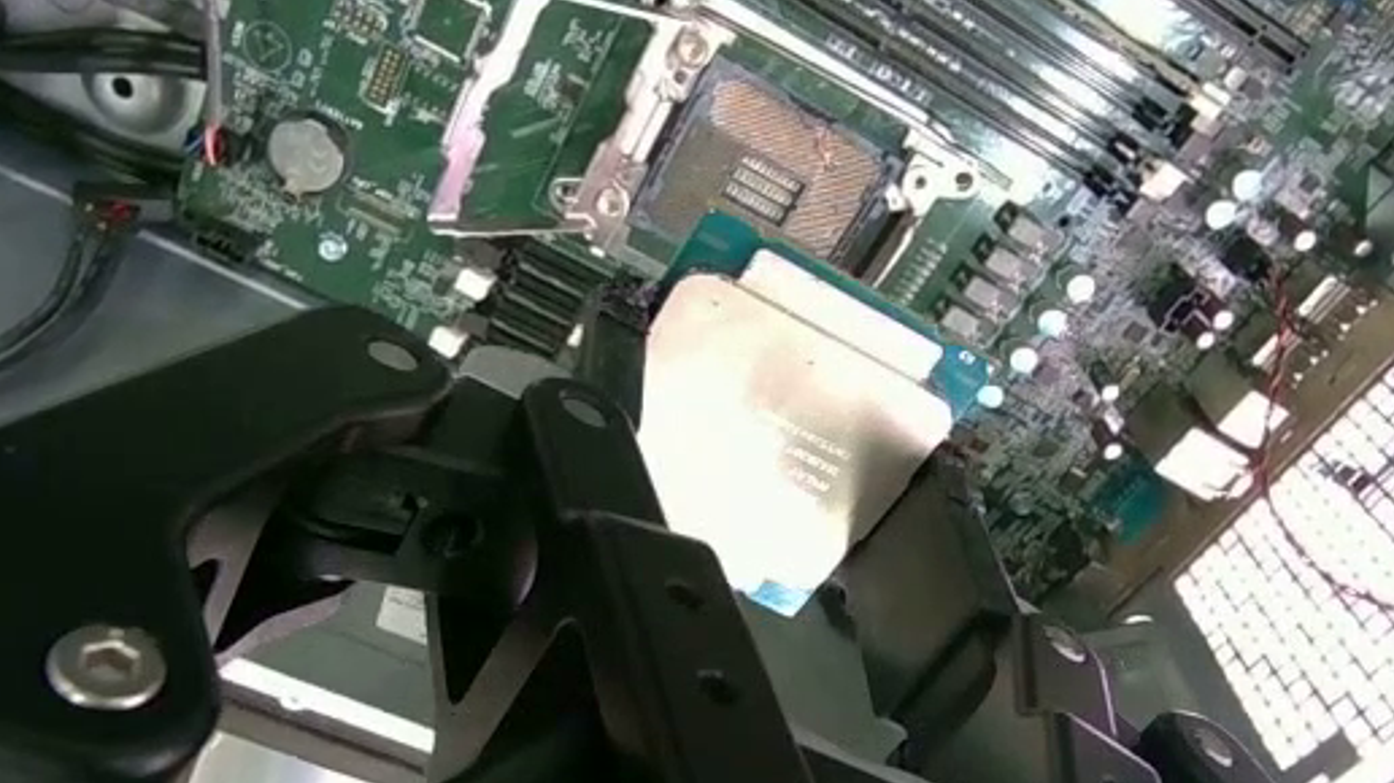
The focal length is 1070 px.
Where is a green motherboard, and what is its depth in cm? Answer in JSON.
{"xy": [1006, 85], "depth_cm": 27.6}
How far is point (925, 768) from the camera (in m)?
0.120
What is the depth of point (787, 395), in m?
0.144
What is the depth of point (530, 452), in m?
0.104
